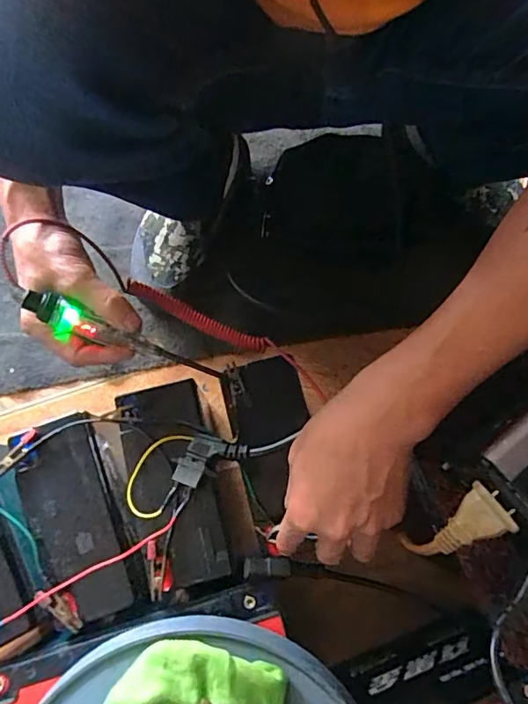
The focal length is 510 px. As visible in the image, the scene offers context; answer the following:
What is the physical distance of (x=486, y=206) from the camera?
625 mm

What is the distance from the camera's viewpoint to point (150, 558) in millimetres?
422

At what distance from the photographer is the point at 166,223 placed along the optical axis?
1.996 ft

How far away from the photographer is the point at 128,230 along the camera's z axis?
2.171 ft

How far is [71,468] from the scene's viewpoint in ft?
1.456

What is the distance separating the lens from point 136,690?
340 millimetres

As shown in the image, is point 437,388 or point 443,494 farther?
point 443,494

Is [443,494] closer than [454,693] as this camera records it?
Yes

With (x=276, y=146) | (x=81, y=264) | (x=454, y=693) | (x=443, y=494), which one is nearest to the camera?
(x=443, y=494)

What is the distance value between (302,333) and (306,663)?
375 millimetres

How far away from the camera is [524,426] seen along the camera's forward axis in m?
0.290

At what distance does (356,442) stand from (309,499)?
53mm

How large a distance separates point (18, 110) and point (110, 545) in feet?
1.107

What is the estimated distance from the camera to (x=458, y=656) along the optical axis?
1.577ft

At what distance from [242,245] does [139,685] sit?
0.480m

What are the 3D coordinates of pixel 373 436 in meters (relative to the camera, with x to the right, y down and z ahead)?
(0.070, 0.054, 0.325)

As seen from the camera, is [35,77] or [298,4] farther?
[298,4]

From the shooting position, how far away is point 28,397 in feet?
2.014

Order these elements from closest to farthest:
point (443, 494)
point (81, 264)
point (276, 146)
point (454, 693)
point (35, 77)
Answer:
point (35, 77) < point (443, 494) < point (81, 264) < point (454, 693) < point (276, 146)

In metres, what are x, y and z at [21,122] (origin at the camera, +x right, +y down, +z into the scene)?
(-0.120, -0.114, 0.252)

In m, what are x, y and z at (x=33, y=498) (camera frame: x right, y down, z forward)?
(-0.200, 0.127, 0.440)

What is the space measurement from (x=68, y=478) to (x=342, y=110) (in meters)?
0.448

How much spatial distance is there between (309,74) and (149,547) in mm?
462
